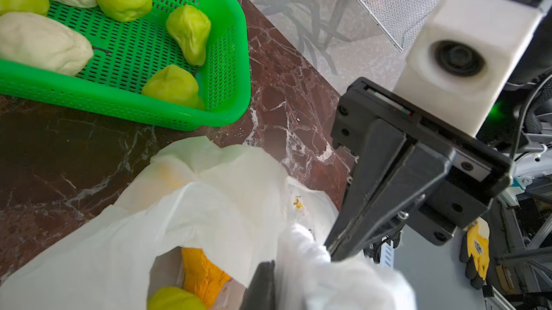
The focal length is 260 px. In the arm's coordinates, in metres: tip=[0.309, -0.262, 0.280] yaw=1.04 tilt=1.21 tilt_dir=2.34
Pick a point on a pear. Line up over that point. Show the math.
Pear: pixel (176, 305)
Where the gripper would land: (289, 273)
Gap right in the image: about 0.020 m, after correcting for the viewing angle (in raw pixels, the point is left of the landing spot)
Gap up in the image: about 0.006 m, after correcting for the viewing angle (in raw pixels, the point is below the landing spot)
Image right, in the arm's axes = (cos(yaw), sin(yaw)) = (cos(1.04), sin(1.04)) = (0.506, 0.862)
Image up, in the arm's axes = (-sin(yaw), cos(yaw)) = (-0.862, 0.506)
Move = gap right * image right + gap up * image up = 0.020 * (0.506, 0.862) + 0.006 * (-0.862, 0.506) = (0.005, 0.020) m
Target = tip + move = (0.309, -0.262) + (0.005, 0.020) = (0.314, -0.242) m
Distance to move = sqrt(0.005^2 + 0.020^2) = 0.021 m
Lined up already (within 0.02 m)? 0.021 >= 0.02, so no
